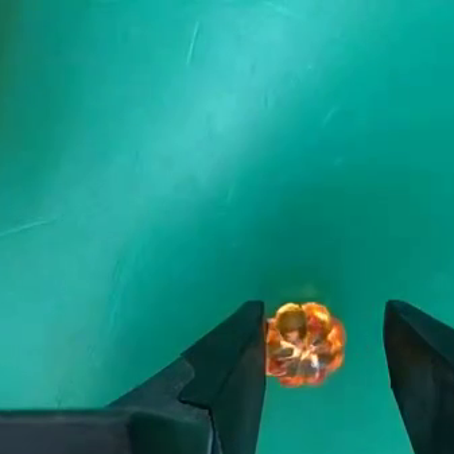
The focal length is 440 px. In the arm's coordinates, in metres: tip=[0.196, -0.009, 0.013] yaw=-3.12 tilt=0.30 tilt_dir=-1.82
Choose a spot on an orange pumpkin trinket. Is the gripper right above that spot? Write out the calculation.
Orange pumpkin trinket: at (305, 342)
Where the gripper would land: (323, 320)
Error right in the picture ≈ -0.005 m
Error up in the picture ≈ -0.006 m
Picture right, in the arm's axes = (cos(yaw), sin(yaw)) = (cos(-3.12), sin(-3.12)) = (-1.000, -0.022)
Picture up, in the arm's axes = (-sin(yaw), cos(yaw)) = (0.022, -1.000)
Move = error right · picture right + error up · picture up = -0.005 · (-1.000, -0.022) + (-0.006) · (0.022, -1.000) = (0.005, 0.006) m
New position = tip + move = (0.196, -0.009) + (0.005, 0.006) = (0.201, -0.003) m
Length of the move = √(0.005² + 0.006²) = 0.008 m
Lined up (within 0.02 m)? 0.008 < 0.02, so yes
